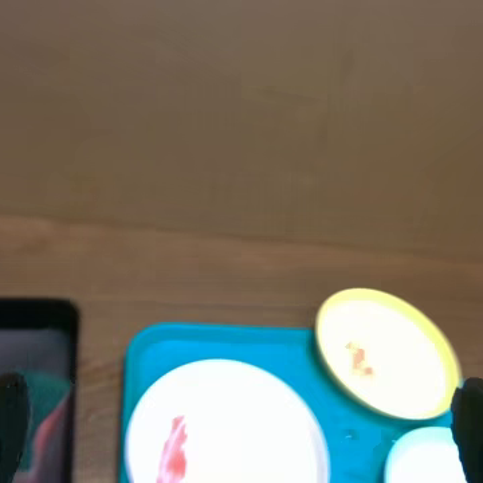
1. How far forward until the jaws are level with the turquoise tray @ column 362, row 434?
The turquoise tray @ column 362, row 434: 25.6 cm.
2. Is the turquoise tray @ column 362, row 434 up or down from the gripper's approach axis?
The gripper should go down.
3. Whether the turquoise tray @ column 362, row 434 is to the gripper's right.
Yep.
